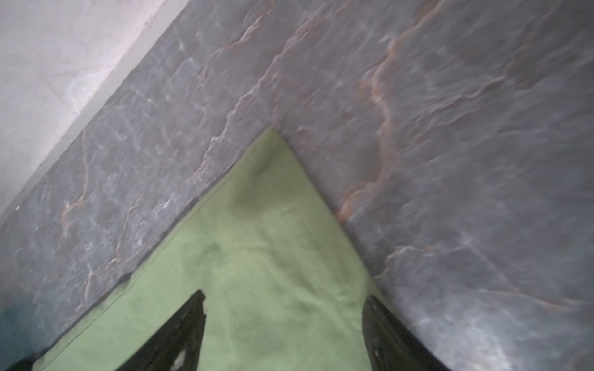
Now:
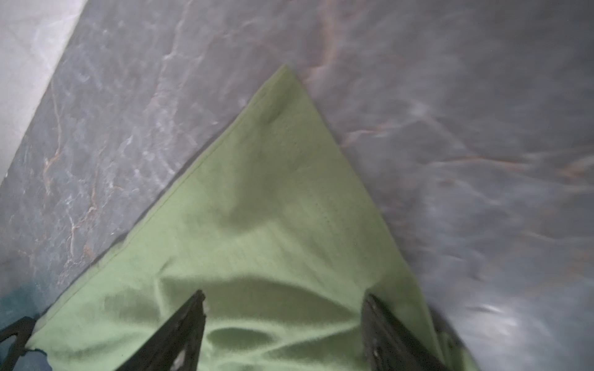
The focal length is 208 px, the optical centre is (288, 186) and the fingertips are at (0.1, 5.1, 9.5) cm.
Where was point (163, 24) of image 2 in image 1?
[213, 108]
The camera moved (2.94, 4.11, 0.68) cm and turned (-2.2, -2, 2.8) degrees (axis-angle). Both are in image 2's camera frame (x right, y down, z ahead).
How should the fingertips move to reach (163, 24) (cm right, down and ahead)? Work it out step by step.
Same point in image 1: (213, 108)
Lens distortion: small
Corrected for the turn = (213, 108) rotated by (2.2, 2, -2.8) degrees = (216, 103)
Shift in y = 103 − 24 = 79 px
Pixels from centre = 103 − 186 = -83 px
Depth = (focal length × move down − pixels from centre × move ahead) ÷ shift = (208 × 4.11 − (-83) × 0.68) ÷ 79 = (854.88 − (-56.44)) ÷ 79 = 911.32 ÷ 79 = 11.5 cm
Right of the camera ≈ -6.9 cm
Down from the camera ≈ -8.4 cm
From the fingertips = (right, down, depth) − fingertips = (-6.9, -8.4, 11.5) − (0.1, 5.1, 9.5) = (-7.0, -13.5, 2.0) cm
If I closed now, would that point be between the fingertips? no
